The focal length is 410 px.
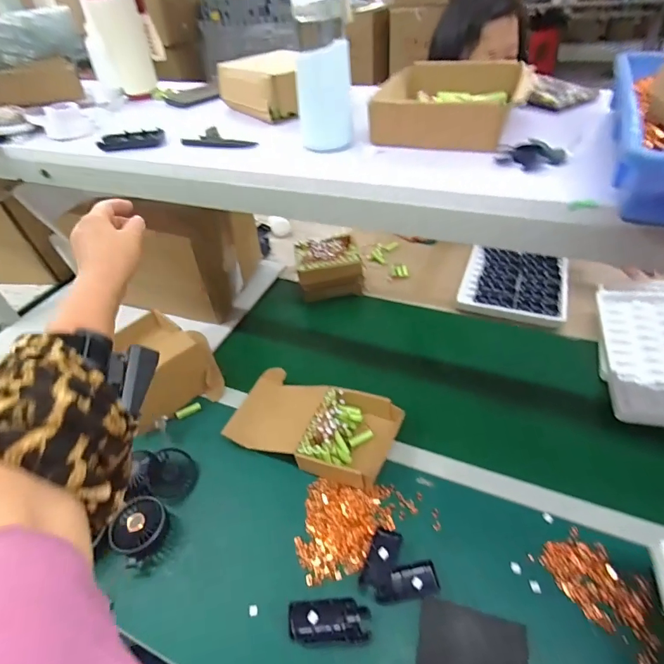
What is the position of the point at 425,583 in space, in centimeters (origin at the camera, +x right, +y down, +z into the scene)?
(13.8, 37.2, 60.3)

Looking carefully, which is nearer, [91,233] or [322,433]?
[91,233]

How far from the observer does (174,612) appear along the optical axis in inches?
23.96

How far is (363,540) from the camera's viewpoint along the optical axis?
0.653 m

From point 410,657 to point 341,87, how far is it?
0.755 meters

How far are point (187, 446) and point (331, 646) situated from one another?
0.417 m

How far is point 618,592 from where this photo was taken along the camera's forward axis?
22.55 inches

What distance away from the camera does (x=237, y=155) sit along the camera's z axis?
56.1cm

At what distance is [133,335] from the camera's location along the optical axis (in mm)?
902

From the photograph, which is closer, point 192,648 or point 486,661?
point 486,661

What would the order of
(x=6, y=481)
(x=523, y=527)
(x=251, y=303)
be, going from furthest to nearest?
(x=251, y=303) > (x=523, y=527) > (x=6, y=481)

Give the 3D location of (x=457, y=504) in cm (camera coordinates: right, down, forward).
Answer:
(21.1, 29.0, 68.8)

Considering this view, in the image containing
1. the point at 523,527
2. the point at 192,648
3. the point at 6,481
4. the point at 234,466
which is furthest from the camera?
the point at 234,466

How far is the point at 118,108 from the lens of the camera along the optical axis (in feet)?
2.525

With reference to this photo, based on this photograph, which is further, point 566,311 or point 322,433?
point 566,311

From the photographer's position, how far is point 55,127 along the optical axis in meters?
0.650

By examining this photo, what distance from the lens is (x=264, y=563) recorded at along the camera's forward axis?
64.7 cm

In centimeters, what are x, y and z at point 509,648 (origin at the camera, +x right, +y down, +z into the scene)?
(22.7, 40.4, 52.1)

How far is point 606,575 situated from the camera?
1.928 ft

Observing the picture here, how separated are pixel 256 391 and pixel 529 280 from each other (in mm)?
736

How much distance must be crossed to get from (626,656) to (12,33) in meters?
1.425

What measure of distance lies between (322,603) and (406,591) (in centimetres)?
12.6

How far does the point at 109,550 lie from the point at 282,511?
275 millimetres
